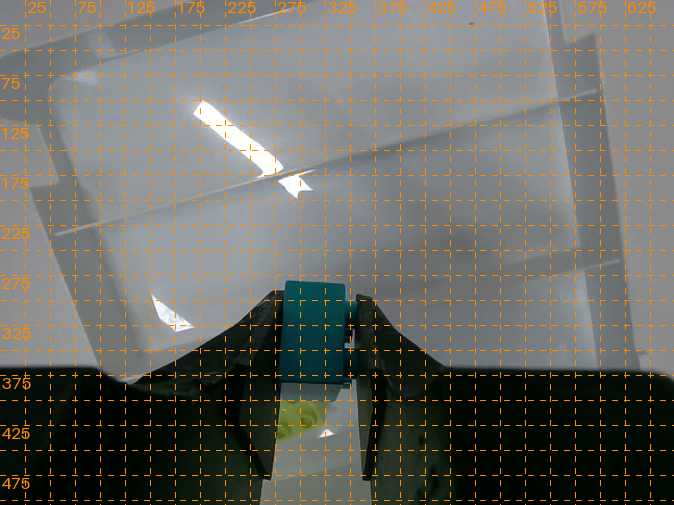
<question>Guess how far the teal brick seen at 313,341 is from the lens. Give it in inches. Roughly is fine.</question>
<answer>5in.</answer>
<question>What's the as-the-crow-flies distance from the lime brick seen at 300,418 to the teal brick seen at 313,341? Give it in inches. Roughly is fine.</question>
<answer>It's about 5in.</answer>
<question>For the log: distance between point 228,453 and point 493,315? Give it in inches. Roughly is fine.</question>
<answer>It comes to 8in.</answer>
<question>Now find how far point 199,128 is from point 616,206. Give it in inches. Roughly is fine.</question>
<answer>Close to 8in.</answer>
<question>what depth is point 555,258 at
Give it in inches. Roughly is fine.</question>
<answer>Looks like 9in.</answer>
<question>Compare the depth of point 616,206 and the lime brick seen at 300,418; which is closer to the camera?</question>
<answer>Point 616,206.</answer>
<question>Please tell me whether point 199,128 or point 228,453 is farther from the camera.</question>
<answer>Farther: point 199,128</answer>
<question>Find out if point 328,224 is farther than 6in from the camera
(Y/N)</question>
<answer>Y.</answer>
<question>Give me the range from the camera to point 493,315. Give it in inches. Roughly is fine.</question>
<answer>Approximately 9in.</answer>
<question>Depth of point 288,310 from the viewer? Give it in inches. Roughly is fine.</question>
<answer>5in or so.</answer>
